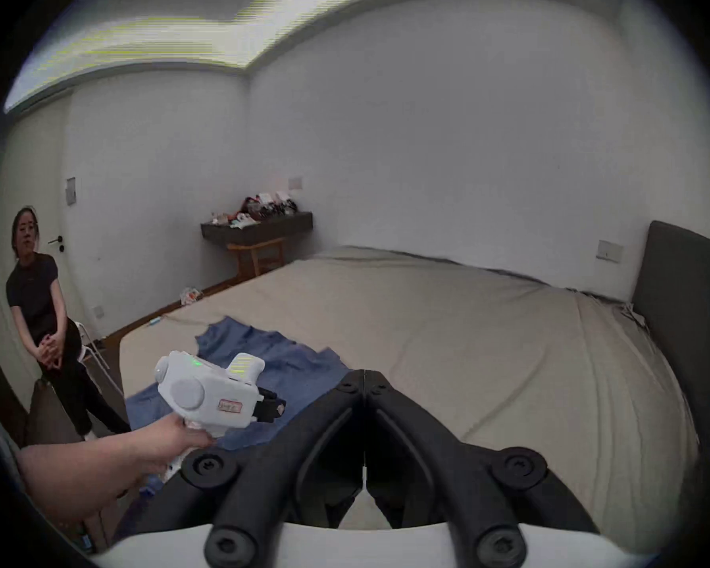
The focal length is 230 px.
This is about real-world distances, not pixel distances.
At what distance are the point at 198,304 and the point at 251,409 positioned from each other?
0.832 meters

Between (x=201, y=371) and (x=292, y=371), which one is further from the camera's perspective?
(x=292, y=371)

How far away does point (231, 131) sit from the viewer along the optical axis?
1734 mm

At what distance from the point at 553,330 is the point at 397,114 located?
135.9cm

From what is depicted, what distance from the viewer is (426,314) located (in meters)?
0.748

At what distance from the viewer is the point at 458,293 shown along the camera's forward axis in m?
0.886

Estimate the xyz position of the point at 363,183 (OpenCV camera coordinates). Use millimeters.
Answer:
(54, -664, 1393)

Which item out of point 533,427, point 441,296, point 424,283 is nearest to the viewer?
point 533,427

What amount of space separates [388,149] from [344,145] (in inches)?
13.24

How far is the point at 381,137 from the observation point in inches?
47.40

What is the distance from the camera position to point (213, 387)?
19.9cm

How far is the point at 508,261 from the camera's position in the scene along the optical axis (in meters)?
1.055

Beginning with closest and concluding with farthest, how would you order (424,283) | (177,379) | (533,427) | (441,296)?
(177,379) < (533,427) < (441,296) < (424,283)

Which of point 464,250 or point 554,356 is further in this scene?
point 464,250

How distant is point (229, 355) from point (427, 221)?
1193 millimetres

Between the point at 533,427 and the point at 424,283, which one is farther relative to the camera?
the point at 424,283

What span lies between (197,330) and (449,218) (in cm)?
132.0

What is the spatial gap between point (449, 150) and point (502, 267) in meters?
0.714

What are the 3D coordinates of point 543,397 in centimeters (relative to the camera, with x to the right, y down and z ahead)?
(44.4, 27.3, 36.7)

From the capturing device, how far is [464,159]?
997mm

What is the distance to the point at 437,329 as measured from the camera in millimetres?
669

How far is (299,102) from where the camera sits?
55.33 inches

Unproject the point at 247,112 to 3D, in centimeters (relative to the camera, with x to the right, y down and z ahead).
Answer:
(-116.9, -180.1, 177.0)
